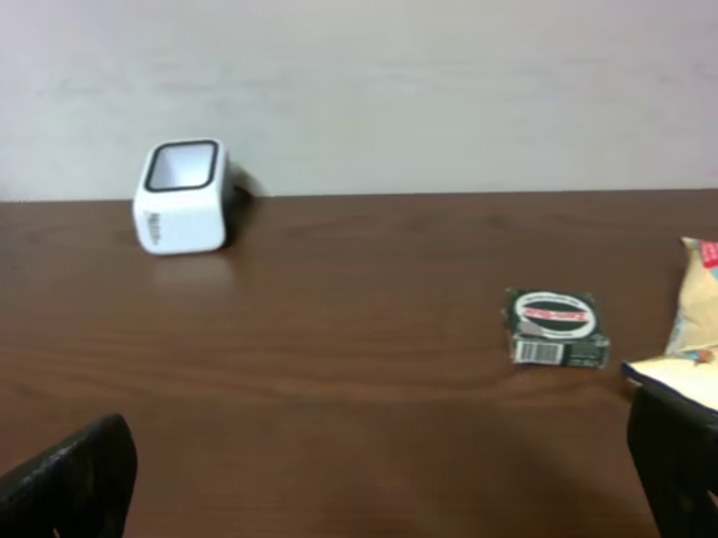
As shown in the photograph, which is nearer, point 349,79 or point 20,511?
point 20,511

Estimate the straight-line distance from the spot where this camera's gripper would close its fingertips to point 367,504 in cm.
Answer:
19.1

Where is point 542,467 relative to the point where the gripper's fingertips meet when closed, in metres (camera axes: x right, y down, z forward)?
(0.104, 0.079, 0.180)

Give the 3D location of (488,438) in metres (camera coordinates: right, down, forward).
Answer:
(0.079, 0.103, 0.293)

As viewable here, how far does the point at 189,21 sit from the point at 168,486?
0.457 metres

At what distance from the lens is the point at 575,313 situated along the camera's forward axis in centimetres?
35.2

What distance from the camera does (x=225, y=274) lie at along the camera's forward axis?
0.472m

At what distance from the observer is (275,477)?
11.03 inches

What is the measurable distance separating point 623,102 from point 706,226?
15.9 centimetres

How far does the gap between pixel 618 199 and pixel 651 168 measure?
5.1 centimetres

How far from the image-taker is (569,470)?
0.892 ft

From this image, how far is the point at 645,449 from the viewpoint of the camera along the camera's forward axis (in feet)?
0.286

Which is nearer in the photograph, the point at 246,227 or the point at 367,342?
the point at 367,342

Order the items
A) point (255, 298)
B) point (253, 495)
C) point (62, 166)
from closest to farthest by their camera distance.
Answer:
point (253, 495) < point (255, 298) < point (62, 166)

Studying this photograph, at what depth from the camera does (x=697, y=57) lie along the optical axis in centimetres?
49.0

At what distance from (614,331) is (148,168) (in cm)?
46.3

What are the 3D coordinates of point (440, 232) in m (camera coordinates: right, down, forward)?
(0.088, -0.039, 0.520)

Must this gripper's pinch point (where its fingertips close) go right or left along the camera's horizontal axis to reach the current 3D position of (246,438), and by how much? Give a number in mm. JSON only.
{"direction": "left", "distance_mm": 72}

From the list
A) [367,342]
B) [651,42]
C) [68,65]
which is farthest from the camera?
[68,65]

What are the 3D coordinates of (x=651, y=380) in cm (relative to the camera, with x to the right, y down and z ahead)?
(16.0, 6.1, 26.1)

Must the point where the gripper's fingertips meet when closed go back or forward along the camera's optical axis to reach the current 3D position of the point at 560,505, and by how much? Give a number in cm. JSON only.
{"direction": "forward", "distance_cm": 15.9}

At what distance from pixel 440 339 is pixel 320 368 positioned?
9.4cm

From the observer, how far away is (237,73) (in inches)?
21.15

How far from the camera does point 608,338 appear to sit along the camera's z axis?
36.0 cm

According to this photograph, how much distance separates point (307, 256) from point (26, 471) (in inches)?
16.75

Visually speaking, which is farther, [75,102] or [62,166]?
[62,166]

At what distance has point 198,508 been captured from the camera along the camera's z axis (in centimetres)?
26.6
